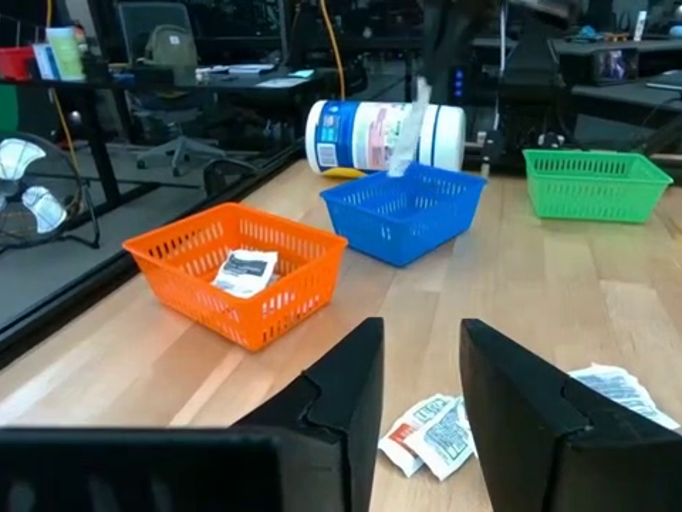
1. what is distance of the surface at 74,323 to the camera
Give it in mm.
397 millimetres
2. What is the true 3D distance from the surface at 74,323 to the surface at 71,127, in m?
2.682 metres
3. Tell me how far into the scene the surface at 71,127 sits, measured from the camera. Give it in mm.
2647 millimetres
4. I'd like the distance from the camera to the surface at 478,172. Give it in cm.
70.5 centimetres
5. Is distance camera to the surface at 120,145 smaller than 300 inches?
Yes
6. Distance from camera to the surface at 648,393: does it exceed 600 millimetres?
No
